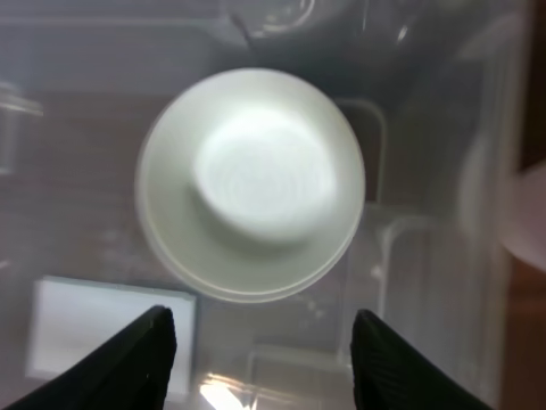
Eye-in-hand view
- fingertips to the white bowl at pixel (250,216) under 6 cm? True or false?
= False.
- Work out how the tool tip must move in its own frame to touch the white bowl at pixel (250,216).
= Left by 0.5 cm, down by 2.4 cm, forward by 11.9 cm.
